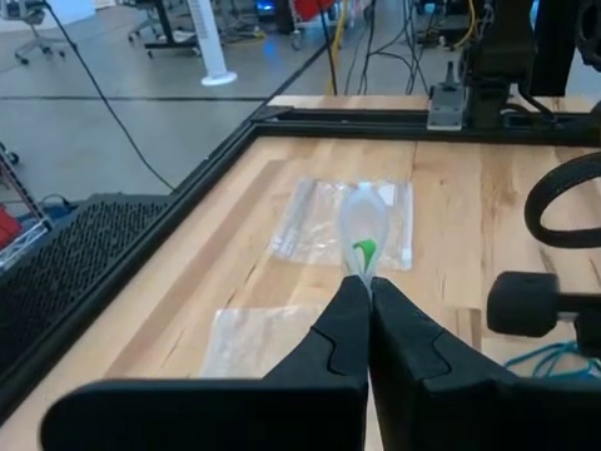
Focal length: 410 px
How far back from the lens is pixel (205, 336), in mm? 376 mm
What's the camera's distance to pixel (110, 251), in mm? 757 mm
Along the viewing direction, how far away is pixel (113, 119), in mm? 2994 mm
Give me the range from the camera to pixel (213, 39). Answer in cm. 321.1 cm
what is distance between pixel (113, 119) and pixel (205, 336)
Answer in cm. 302.2 cm
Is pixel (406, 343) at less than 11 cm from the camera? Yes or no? Yes
